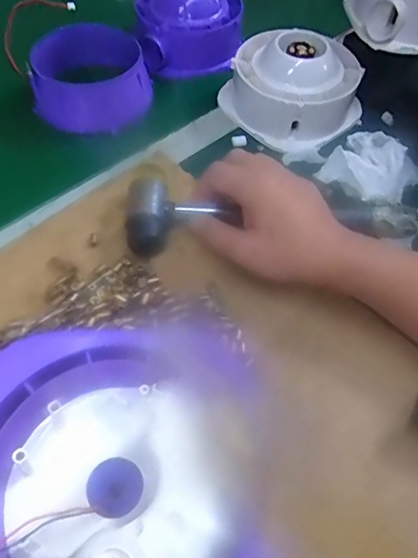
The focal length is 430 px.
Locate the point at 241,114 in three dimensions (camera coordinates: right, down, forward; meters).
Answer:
(0.035, -0.179, 0.469)

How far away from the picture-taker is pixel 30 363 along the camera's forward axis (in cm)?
21.1

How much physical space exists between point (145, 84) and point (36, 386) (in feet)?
1.23

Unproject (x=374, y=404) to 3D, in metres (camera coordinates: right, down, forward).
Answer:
(0.118, 0.089, 0.307)

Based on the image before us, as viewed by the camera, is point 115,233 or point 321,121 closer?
point 115,233

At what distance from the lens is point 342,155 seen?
39.8cm

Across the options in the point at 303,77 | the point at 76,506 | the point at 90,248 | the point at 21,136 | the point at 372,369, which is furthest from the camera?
the point at 21,136

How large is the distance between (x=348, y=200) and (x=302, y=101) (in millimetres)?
108

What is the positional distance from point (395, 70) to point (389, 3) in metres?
0.06

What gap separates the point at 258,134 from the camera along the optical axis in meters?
0.46

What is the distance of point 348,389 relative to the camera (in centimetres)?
31.1

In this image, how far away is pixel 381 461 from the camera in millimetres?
289

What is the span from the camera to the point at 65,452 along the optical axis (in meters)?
0.21

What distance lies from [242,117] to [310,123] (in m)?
0.07

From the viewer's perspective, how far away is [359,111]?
486 mm

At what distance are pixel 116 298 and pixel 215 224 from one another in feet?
0.32

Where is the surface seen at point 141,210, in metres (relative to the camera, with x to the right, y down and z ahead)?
(-0.055, -0.056, 0.347)

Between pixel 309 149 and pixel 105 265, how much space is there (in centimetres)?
24.3

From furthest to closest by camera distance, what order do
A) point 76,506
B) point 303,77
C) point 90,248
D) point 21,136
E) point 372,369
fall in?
1. point 21,136
2. point 303,77
3. point 90,248
4. point 372,369
5. point 76,506

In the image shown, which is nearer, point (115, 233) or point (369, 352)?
point (369, 352)

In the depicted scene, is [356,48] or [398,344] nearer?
[398,344]

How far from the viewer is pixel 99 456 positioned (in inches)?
8.54

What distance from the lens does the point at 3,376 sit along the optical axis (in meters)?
0.20
